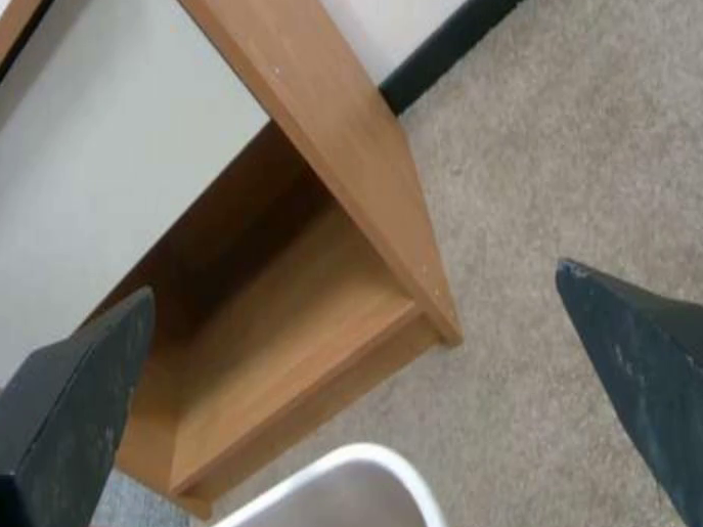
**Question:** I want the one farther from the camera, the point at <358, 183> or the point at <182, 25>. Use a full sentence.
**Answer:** Ranking the point at <358, 183> and the point at <182, 25> by depth, the farther comes out as the point at <358, 183>.

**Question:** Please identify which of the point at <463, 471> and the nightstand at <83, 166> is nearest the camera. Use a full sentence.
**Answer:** Of the point at <463, 471> and the nightstand at <83, 166>, the lower depth value goes to the nightstand at <83, 166>.

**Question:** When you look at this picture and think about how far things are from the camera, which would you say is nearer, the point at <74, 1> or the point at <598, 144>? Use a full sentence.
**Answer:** Comparing the point at <74, 1> with the point at <598, 144>, the nearer to the camera is the point at <74, 1>.

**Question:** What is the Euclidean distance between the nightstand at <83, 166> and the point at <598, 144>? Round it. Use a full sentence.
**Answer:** From the nightstand at <83, 166> to the point at <598, 144> it is 52cm.

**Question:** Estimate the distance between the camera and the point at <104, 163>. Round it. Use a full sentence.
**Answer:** The distance between the lens and the point at <104, 163> is 39cm.

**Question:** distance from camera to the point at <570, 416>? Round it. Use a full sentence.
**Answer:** The camera sees the point at <570, 416> at a depth of 45cm.

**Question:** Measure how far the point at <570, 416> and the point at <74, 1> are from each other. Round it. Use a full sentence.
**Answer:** Taking depth into account, the point at <570, 416> and the point at <74, 1> are 46cm apart.

